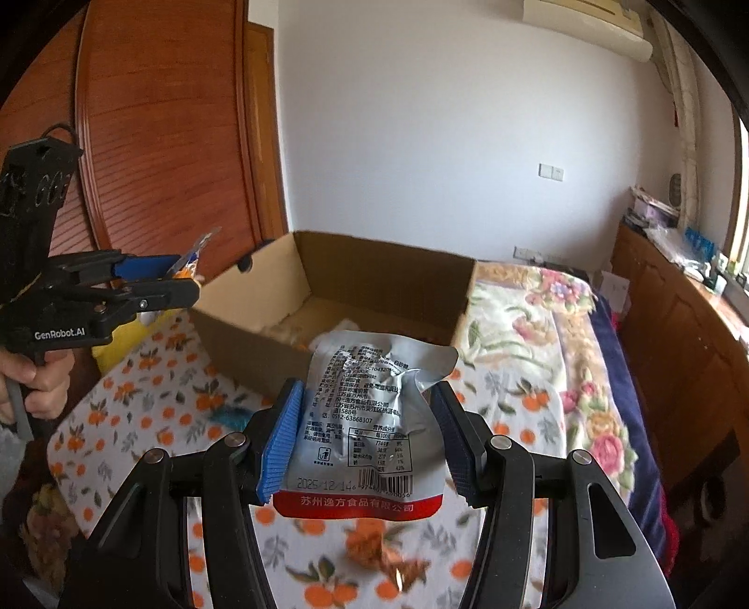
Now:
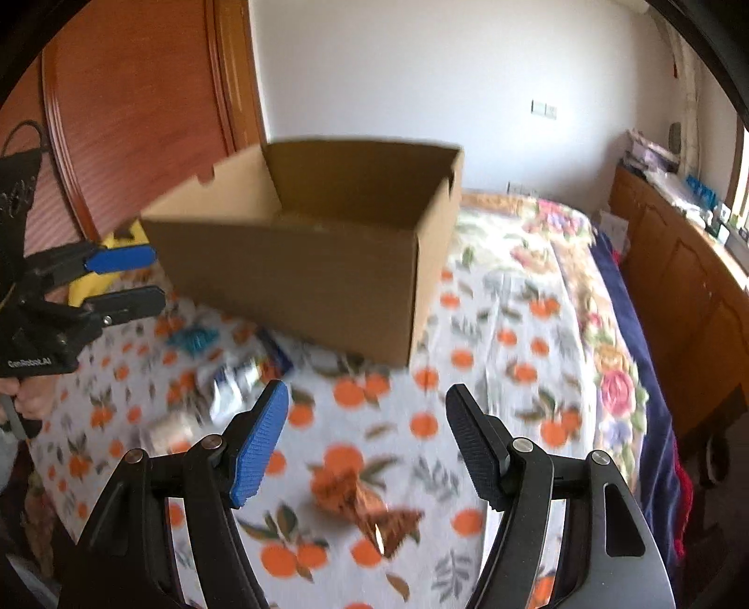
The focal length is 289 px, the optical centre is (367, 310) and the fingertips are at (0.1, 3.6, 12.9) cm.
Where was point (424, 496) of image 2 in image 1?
[430, 551]
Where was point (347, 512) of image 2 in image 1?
[374, 563]
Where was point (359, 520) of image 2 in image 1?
[383, 567]
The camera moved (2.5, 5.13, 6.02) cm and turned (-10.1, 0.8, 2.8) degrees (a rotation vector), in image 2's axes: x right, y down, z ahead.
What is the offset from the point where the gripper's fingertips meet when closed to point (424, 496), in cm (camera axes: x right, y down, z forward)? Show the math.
Same point in image 1: (430, 551)
Lens distortion: too large to triangulate
Estimated depth ≈ 15.7 cm
Right of the camera ≈ 3.8 cm
Down from the camera ≈ 12.1 cm
From the fingertips = (right, down, depth) - fingertips = (3.8, 12.1, 15.7) - (0.1, 3.6, 12.9) = (3.7, 8.5, 2.8) cm
If I closed now, would that point be between the fingertips? no
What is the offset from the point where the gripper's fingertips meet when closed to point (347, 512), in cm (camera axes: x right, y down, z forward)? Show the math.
Same point in image 1: (374, 563)
Lens distortion: too large to triangulate
Estimated depth ≈ 14.4 cm
Right of the camera ≈ -1.2 cm
Down from the camera ≈ 12.3 cm
From the fingertips = (right, down, depth) - fingertips = (-1.2, 12.3, 14.4) - (0.1, 3.6, 12.9) = (-1.3, 8.7, 1.5) cm
If I closed now, would that point be between the fingertips? no
